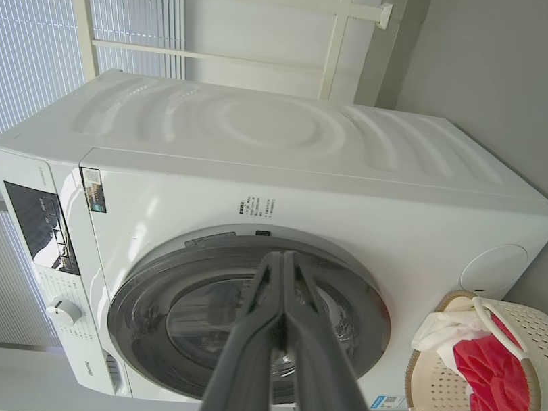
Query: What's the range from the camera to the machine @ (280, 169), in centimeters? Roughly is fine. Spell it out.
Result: Forty-seven centimetres
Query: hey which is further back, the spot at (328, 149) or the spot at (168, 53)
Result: The spot at (168, 53)
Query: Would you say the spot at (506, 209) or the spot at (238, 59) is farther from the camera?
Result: The spot at (238, 59)
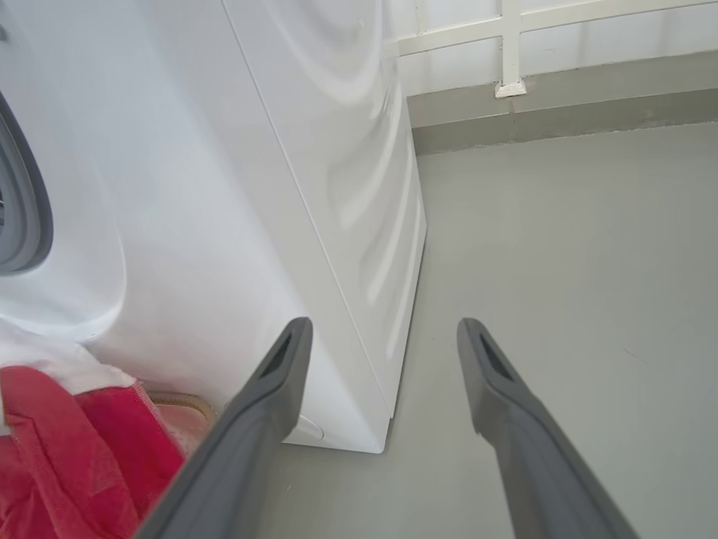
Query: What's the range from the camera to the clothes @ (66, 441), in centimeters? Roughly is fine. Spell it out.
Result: Twenty-three centimetres
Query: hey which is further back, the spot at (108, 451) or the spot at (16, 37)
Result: The spot at (108, 451)
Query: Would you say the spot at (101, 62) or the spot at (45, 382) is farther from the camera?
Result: The spot at (45, 382)
